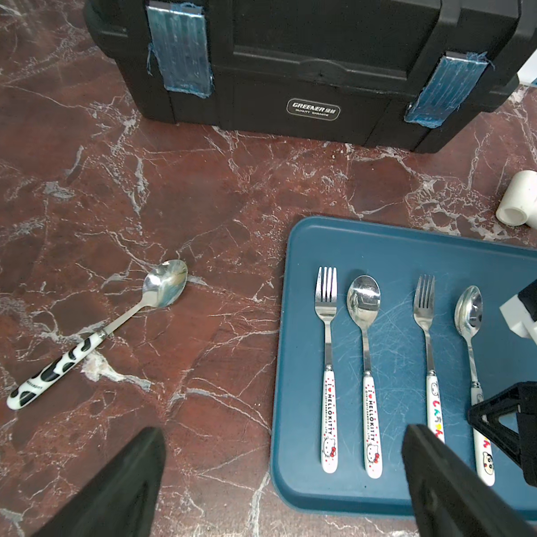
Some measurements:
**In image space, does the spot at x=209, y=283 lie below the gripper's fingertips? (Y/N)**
N.

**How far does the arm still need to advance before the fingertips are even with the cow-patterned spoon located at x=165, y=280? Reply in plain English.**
Around 0.185 m forward.

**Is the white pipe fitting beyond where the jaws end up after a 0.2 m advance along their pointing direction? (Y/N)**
Y

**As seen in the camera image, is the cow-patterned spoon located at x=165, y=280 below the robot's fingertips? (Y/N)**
N.

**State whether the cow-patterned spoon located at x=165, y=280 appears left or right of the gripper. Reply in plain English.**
Hmm, left.

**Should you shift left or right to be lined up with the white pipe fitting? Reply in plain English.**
Right!

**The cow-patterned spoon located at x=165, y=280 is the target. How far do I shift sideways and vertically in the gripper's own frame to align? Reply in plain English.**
The gripper should go 0.110 m left and 0.050 m down.

